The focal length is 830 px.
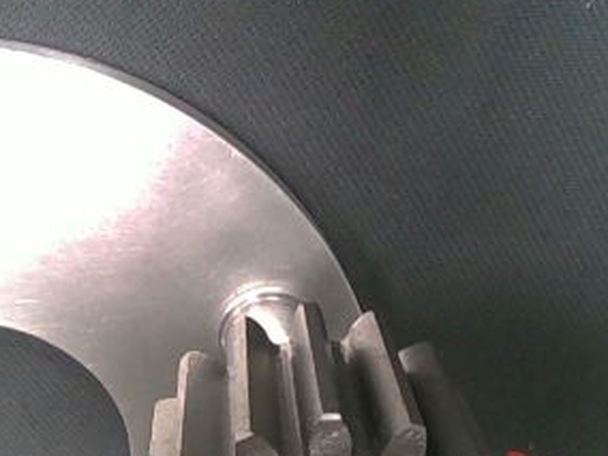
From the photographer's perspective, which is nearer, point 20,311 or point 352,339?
point 352,339

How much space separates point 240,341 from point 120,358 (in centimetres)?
4.4

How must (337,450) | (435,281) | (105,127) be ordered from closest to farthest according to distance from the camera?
(337,450) < (105,127) < (435,281)

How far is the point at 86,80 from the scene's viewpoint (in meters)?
0.114

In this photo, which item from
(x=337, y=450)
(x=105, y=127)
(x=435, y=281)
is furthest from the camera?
(x=435, y=281)

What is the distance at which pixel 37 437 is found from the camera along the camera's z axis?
0.141 m

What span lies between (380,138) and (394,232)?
0.053ft

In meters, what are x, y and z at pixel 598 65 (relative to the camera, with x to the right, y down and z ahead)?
(0.045, -0.025, 0.130)

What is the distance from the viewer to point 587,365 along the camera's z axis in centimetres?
15.0

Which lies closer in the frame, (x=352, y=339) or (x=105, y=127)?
(x=352, y=339)

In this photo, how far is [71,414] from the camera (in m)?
0.140

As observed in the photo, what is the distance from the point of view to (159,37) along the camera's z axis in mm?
120

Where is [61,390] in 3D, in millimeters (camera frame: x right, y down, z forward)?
(-42, 28, 138)

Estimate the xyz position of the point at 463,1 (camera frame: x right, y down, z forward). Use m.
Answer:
(0.023, -0.033, 0.124)

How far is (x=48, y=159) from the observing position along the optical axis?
0.117 m

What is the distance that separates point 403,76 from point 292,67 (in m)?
0.017

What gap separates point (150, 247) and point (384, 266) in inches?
1.54

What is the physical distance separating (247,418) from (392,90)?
65 millimetres

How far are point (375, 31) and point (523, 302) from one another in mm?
54

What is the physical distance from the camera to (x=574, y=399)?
5.98 inches

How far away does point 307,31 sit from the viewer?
4.82 inches

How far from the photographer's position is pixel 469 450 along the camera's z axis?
0.083 metres
